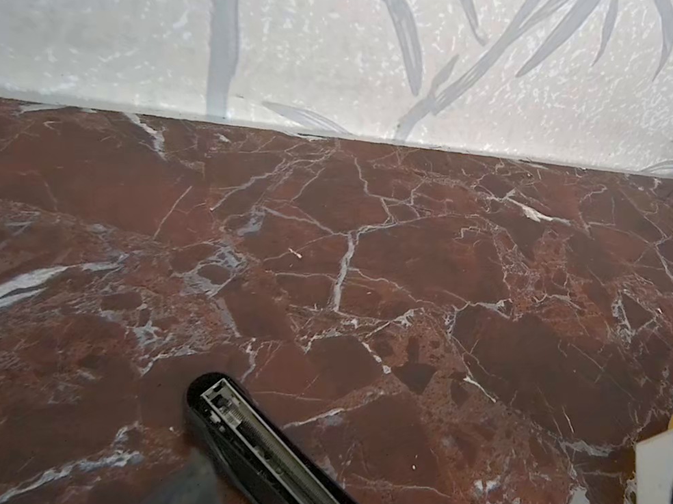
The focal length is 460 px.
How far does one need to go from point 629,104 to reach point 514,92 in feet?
0.699

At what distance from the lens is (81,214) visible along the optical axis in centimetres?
35.9

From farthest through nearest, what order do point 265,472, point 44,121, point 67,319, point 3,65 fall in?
1. point 3,65
2. point 44,121
3. point 67,319
4. point 265,472

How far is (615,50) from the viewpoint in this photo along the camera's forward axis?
53.2 centimetres

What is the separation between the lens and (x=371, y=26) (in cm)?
46.4

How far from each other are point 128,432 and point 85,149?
223mm

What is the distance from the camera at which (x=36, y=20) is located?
1.393 ft

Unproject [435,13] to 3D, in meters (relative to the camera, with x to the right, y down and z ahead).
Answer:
(0.106, -0.237, 0.465)

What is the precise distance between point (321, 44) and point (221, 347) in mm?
301

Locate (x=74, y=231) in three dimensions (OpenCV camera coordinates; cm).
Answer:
(-16.3, -1.4, 34.9)

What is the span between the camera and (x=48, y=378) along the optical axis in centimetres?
28.3

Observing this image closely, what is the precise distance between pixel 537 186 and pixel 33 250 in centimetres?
47.9

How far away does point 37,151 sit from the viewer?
390mm

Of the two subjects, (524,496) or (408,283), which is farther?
(408,283)

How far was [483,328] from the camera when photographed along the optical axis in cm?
36.4

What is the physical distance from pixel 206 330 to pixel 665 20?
0.636 m

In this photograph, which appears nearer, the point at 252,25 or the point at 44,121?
the point at 44,121

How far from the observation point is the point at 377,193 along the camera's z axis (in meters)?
0.450

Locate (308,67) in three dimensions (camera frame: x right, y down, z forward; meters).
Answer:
(-0.024, -0.178, 0.484)

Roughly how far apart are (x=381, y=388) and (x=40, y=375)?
0.595 feet

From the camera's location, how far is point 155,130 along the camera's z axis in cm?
43.6

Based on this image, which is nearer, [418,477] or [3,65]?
[418,477]

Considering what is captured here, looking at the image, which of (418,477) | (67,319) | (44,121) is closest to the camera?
(418,477)
